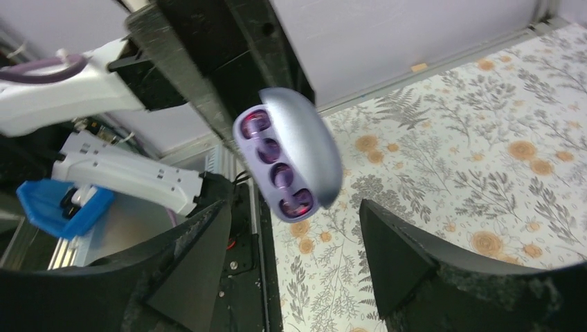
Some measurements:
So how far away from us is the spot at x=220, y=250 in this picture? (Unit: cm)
~13.0 centimetres.
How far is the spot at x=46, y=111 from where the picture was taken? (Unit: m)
~0.319 metres.
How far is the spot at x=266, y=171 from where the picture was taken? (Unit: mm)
~149 millimetres.
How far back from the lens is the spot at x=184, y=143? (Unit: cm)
~83.9 centimetres.
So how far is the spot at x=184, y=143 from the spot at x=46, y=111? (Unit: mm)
~522 millimetres.
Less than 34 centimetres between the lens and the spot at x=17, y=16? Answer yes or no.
No.
